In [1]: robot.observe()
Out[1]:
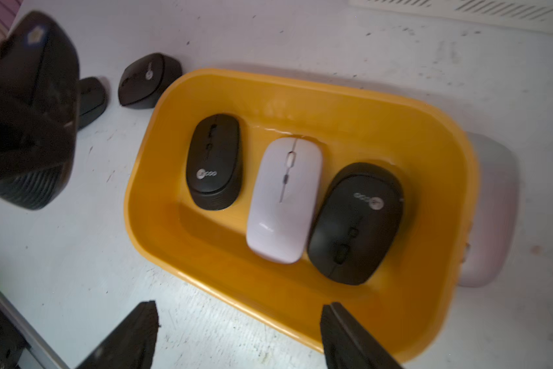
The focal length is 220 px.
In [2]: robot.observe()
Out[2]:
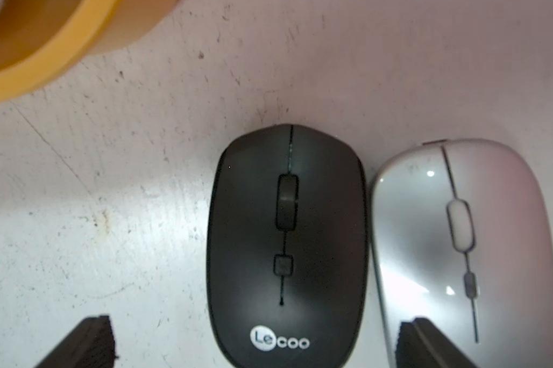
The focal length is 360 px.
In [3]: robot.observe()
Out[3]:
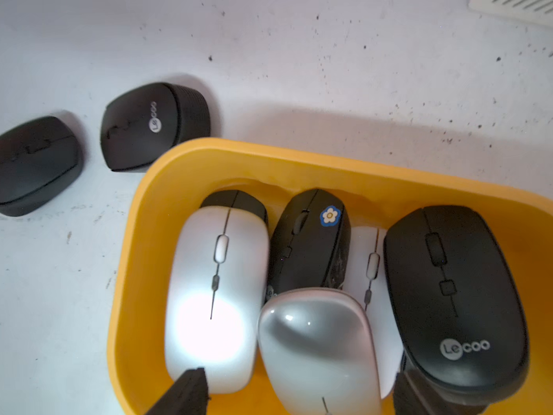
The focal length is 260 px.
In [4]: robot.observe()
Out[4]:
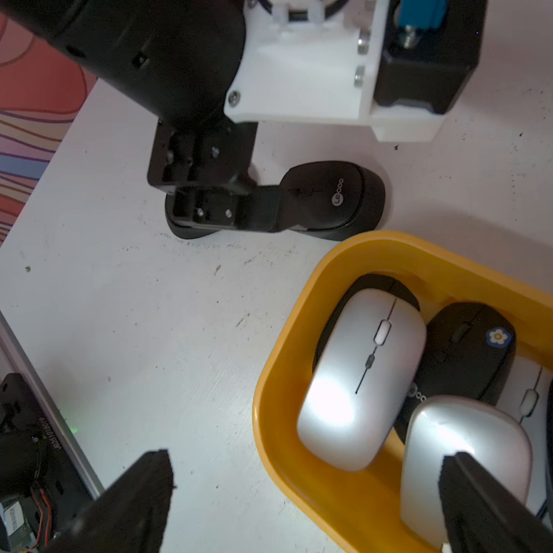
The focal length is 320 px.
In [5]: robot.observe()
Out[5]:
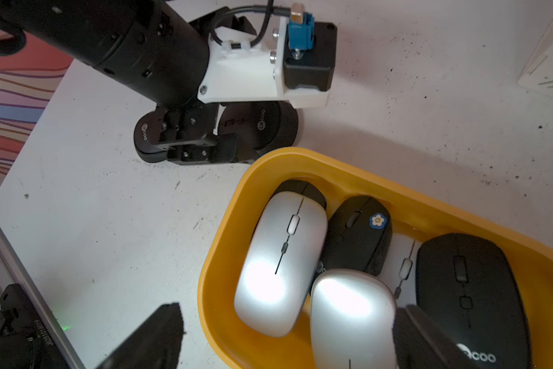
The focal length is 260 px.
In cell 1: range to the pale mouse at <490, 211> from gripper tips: 21.9 cm
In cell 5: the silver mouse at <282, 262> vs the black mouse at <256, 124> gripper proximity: the silver mouse
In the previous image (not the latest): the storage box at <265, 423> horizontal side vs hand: left
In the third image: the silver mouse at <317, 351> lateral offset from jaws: right: 0.4 cm
